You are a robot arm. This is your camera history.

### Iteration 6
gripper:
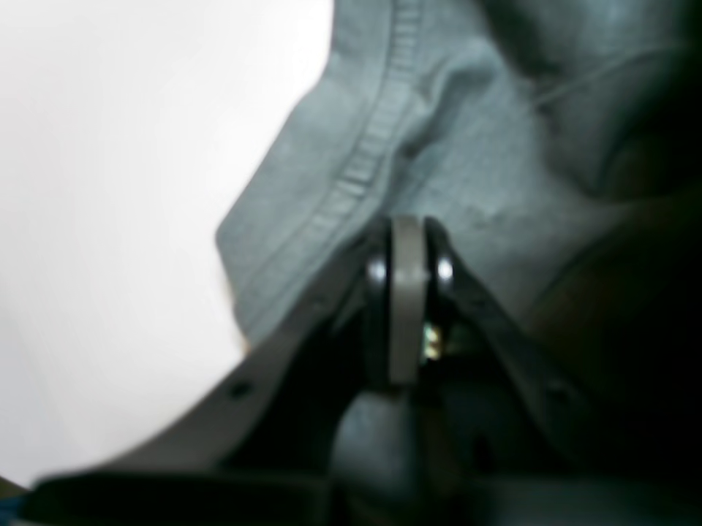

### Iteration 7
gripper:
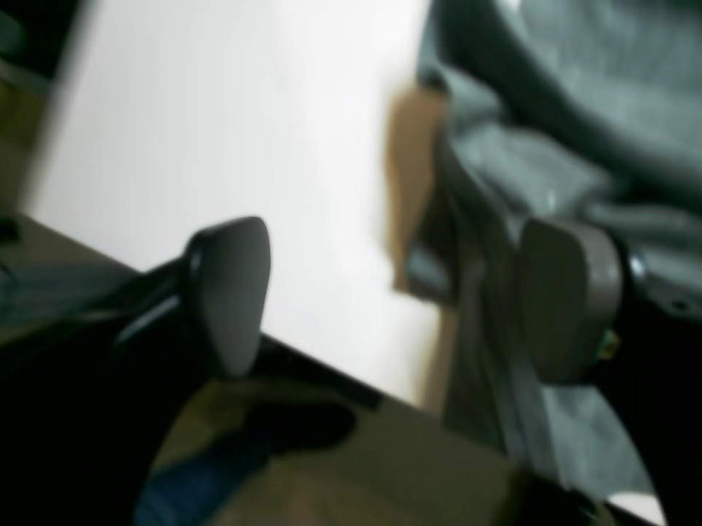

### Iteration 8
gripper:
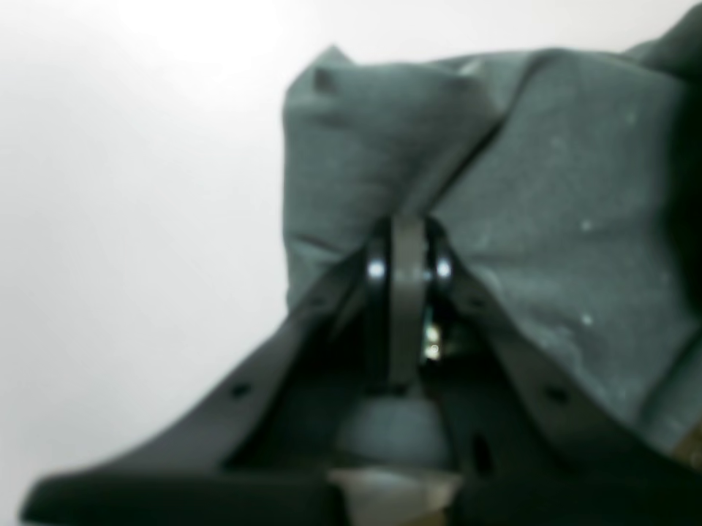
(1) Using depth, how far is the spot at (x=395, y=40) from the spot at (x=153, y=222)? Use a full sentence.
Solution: From the spot at (x=395, y=40) to the spot at (x=153, y=222) it is 8.9 cm.
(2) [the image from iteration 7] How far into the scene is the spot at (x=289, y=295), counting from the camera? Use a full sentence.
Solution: The camera's distance to the spot at (x=289, y=295) comes out to 17.2 cm.
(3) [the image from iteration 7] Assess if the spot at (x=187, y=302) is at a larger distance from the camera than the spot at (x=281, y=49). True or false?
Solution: false
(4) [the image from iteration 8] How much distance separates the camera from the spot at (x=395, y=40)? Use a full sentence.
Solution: The range from the camera to the spot at (x=395, y=40) is 12.3 cm.
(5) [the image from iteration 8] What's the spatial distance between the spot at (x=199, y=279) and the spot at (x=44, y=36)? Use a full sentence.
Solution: Measured in 3D, the distance from the spot at (x=199, y=279) to the spot at (x=44, y=36) is 6.9 cm.
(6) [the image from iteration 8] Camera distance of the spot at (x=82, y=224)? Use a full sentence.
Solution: The spot at (x=82, y=224) sits 11.1 cm from the camera.
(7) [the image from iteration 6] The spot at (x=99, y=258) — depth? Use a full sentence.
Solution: From where the picture was taken, the spot at (x=99, y=258) is about 16.0 cm away.
